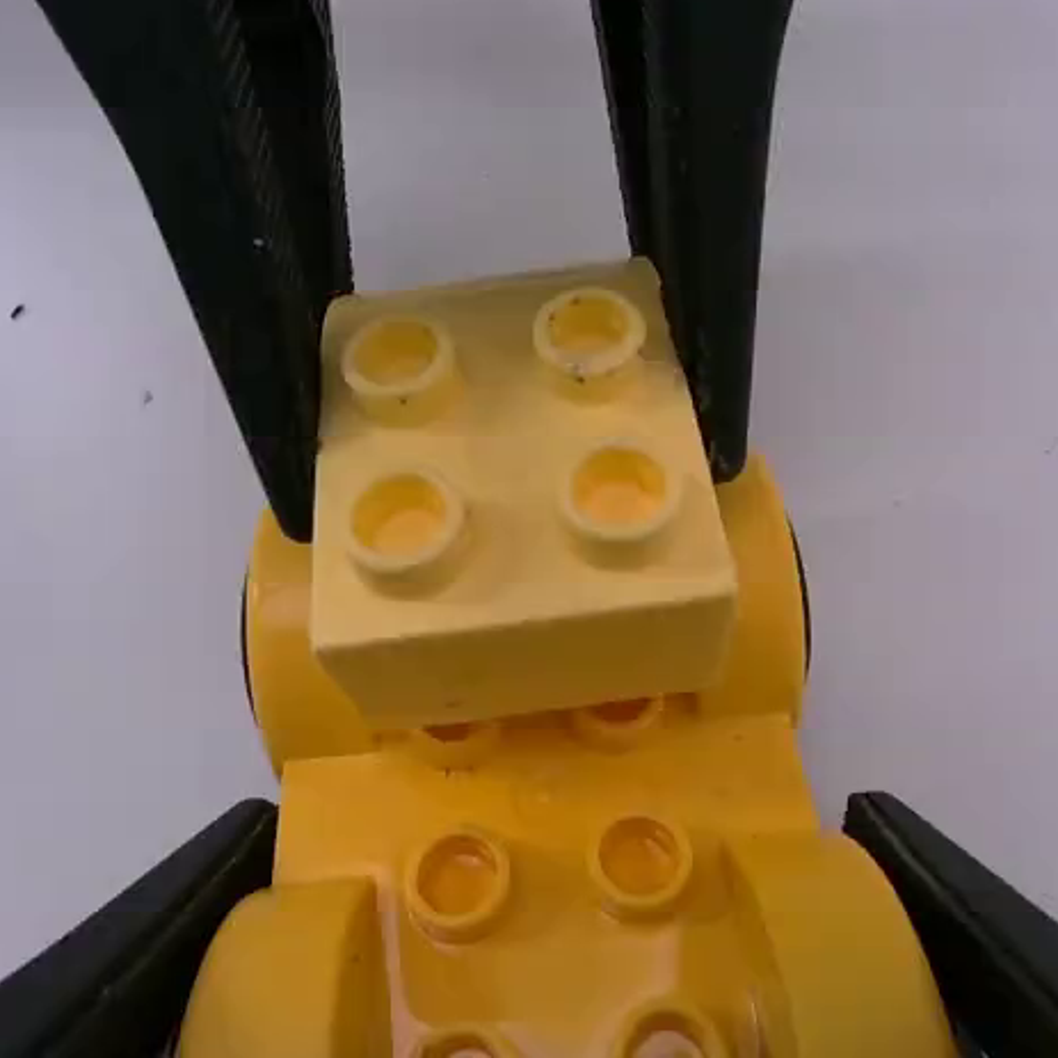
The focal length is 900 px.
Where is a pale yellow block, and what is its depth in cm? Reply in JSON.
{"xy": [483, 499], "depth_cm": 7.4}
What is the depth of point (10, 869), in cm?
10.5
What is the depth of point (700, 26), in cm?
6.6
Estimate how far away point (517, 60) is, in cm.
22.0
